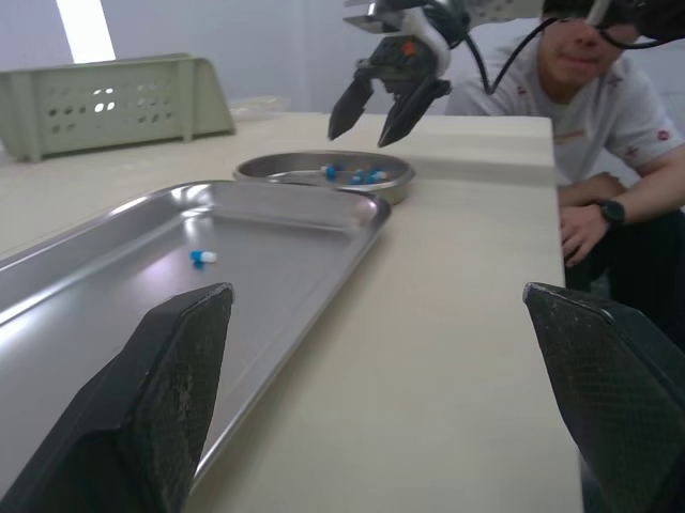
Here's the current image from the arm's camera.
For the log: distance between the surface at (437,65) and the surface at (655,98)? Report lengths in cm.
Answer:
My estimate is 79 centimetres.
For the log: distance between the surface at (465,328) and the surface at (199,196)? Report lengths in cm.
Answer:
My estimate is 26 centimetres.
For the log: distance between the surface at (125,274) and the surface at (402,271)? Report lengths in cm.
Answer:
My estimate is 18 centimetres.
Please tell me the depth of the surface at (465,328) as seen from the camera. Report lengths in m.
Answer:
Somewhere near 0.21 metres.
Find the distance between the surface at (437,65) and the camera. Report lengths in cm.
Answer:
Its depth is about 37 centimetres.
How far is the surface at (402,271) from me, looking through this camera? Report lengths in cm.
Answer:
Depth: 26 centimetres.
